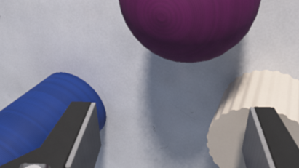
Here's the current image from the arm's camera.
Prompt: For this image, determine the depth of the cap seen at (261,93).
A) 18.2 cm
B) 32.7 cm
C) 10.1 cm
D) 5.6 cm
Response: C) 10.1 cm

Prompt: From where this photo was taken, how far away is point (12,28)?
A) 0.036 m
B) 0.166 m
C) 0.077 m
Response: B) 0.166 m

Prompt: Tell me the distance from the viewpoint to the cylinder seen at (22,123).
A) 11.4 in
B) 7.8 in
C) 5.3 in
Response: C) 5.3 in

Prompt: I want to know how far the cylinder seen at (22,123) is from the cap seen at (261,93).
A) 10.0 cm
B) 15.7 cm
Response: A) 10.0 cm

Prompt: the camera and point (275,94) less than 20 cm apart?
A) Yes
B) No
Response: A) Yes

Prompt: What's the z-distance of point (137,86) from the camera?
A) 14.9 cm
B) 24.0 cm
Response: A) 14.9 cm

